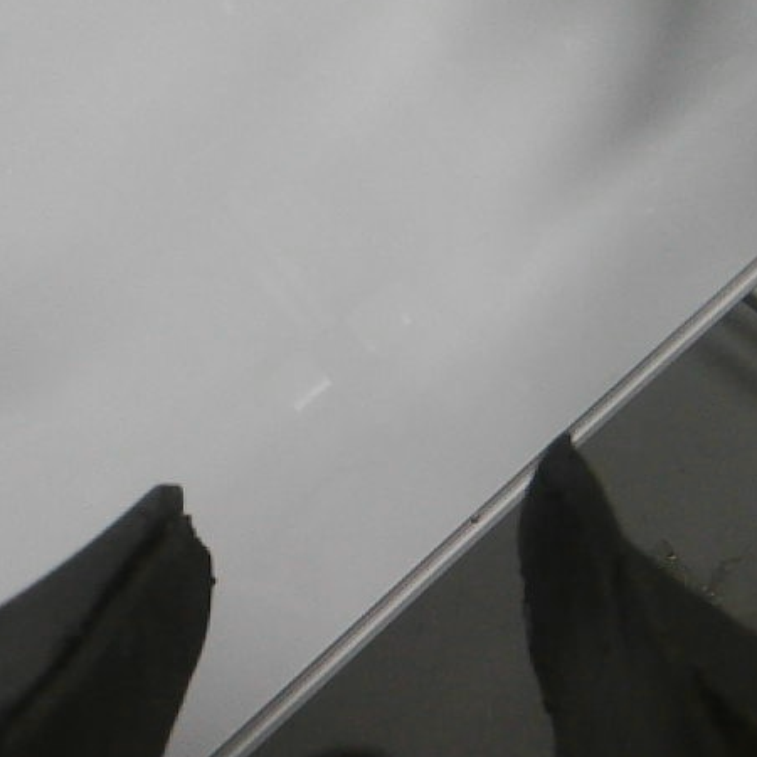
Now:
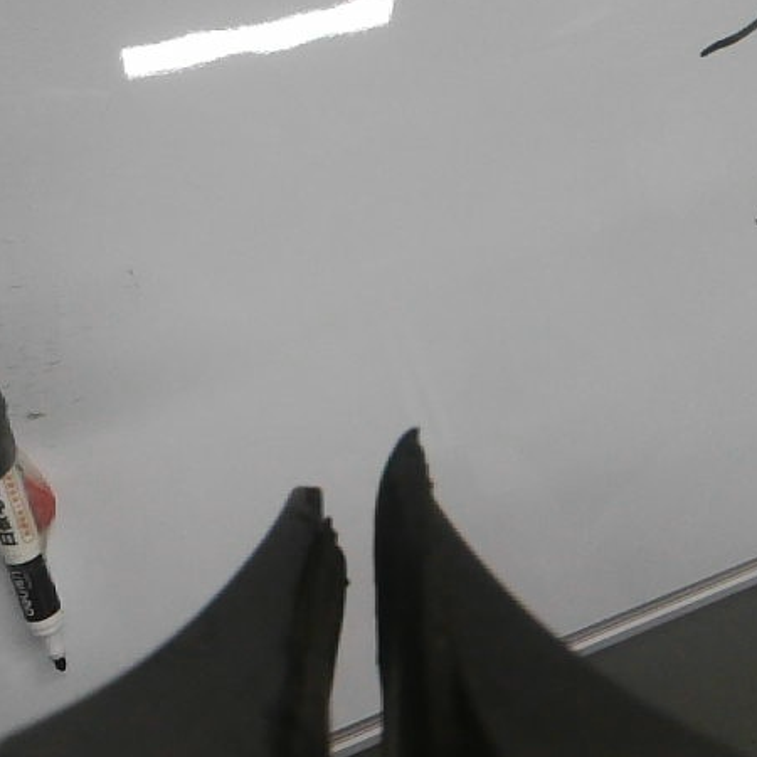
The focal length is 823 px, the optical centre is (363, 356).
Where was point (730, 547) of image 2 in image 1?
[600, 375]
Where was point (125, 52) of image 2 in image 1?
out of view
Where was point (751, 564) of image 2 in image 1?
[623, 382]
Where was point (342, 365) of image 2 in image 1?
[151, 368]
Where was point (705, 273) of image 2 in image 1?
[499, 128]
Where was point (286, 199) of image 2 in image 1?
[8, 222]
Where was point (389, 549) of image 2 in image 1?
on the gripper
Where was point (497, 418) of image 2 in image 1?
[337, 351]
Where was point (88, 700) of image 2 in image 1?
on the gripper
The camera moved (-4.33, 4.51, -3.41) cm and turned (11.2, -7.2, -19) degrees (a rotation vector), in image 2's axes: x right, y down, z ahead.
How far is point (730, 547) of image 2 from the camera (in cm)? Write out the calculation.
Same point in image 1: (600, 375)
Lens distortion: small
With the camera's turn undone = (600, 375) rotated by (-11.2, 7.2, 19) degrees = (677, 642)
Parallax in y = 642 - 547 = 95 px
Pixels from centre = 642 - 356 = 286 px
Depth = (focal length × move down - pixels from centre × move ahead) / parallax = (823 × 4.51 - 286 × (-3.41)) / 95 = (3711.73 - (-975.26)) / 95 = 4686.99 / 95 = 49.3 cm
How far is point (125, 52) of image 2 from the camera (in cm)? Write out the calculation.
Same point in image 1: out of view, so can't triangulate
Depth by eye ≈ 31.2 cm
